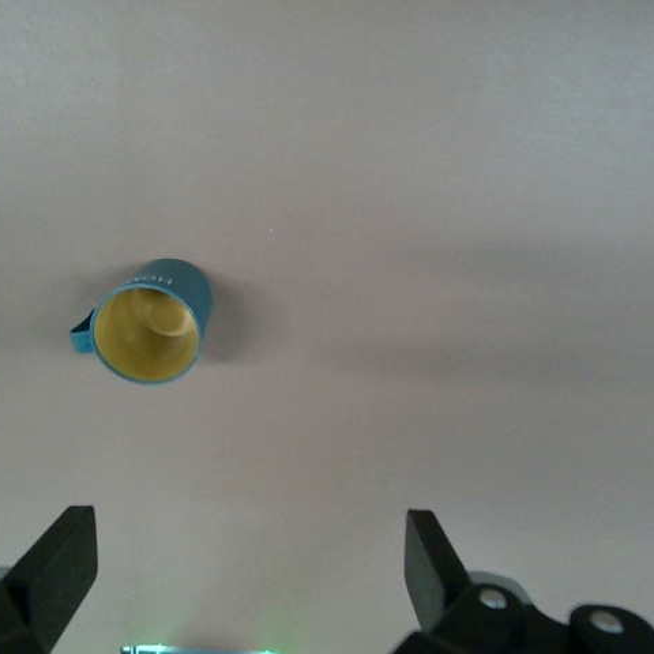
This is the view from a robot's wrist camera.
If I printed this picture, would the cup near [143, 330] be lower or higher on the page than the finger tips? Higher
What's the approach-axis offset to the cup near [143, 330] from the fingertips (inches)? 12.8 in
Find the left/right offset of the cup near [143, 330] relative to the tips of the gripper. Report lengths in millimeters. Left by 121 mm
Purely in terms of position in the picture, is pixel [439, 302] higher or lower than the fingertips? Higher
